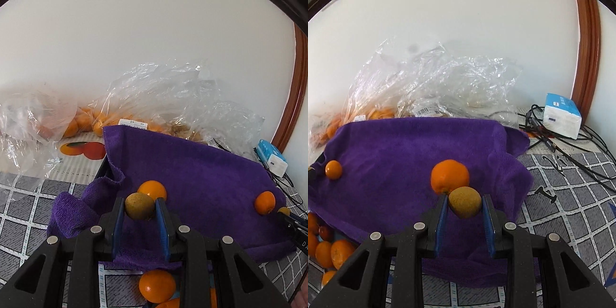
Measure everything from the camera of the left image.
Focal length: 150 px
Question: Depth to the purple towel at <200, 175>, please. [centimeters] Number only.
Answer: 24

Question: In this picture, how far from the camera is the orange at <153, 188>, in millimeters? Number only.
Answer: 154

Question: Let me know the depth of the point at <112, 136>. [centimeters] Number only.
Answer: 22

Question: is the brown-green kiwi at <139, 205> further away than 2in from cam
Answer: yep

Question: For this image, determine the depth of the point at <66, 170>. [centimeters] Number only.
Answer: 18

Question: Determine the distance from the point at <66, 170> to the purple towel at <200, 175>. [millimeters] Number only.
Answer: 215

